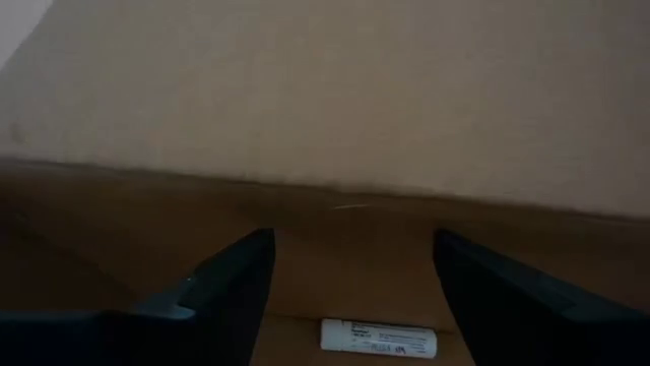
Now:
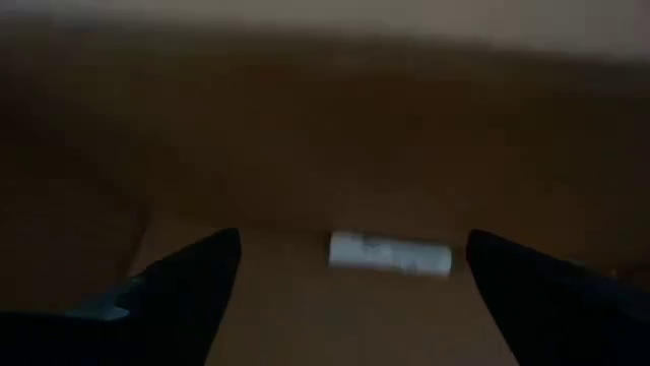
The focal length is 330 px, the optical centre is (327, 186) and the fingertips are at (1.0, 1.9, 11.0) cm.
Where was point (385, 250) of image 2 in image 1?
[373, 334]
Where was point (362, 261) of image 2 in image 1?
[352, 344]
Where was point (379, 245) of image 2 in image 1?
[367, 330]
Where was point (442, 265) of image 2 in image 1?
[428, 346]
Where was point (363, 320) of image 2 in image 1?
out of view
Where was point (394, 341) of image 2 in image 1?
out of view
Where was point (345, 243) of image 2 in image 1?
[335, 329]
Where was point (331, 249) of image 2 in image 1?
[322, 334]
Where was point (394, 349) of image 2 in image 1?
out of view
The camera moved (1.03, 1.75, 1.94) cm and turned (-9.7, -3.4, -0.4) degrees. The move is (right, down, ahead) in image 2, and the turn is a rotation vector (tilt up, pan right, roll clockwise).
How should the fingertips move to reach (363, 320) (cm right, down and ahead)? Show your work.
Same point in image 1: out of view, so can't triangulate
Estimated depth: about 20.3 cm
Right of the camera = (x - centre x) * depth / focal length = (363 - 327) * 20.3 / 330 = 2.2 cm
Down from the camera = (y - centre y) * depth / focal length = (320 - 186) * 20.3 / 330 = 8.2 cm
From the fingertips = (right, down, depth) - fingertips = (2.2, 8.2, 20.3) - (1.0, 1.9, 11.0) = (1.2, 6.3, 9.3) cm
Between the fingers? no
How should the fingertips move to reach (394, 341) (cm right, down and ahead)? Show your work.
Same point in image 1: out of view, so can't triangulate
Estimated depth: about 19.8 cm
Right of the camera = (x - centre x) * depth / focal length = (394 - 327) * 19.8 / 330 = 4.0 cm
Down from the camera = (y - centre y) * depth / focal length = (341 - 186) * 19.8 / 330 = 9.3 cm
From the fingertips = (right, down, depth) - fingertips = (4.0, 9.3, 19.8) - (1.0, 1.9, 11.0) = (3.0, 7.4, 8.8) cm
Between the fingers? no
